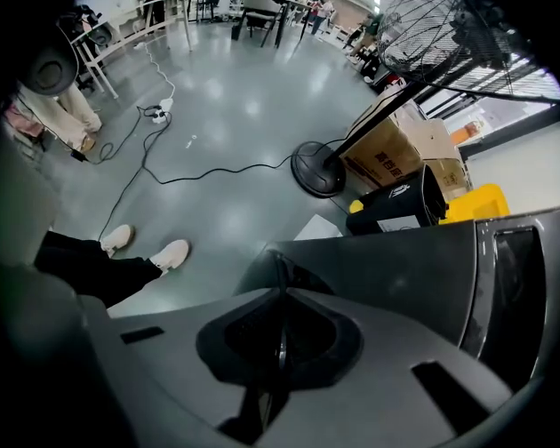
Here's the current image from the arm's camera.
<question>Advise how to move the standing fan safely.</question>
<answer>Unplug it, then lift by the pole.</answer>
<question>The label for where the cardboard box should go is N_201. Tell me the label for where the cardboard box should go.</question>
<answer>The cardboard box should go to N_201.</answer>
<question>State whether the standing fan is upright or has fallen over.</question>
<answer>Upright.</answer>
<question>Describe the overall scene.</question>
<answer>This is a wide-angle view of an indoor workspace with a shiny grey floor and dark grey equipment in the foreground. A black standing fan, a cardboard box and a yellow object are on the right, while a person's legs in dark trousers and light shoes are on the left. Cables run across the floor, and there are tables and people in the background.</answer>
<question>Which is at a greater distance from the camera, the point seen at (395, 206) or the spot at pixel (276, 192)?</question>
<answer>The spot at pixel (276, 192)</answer>
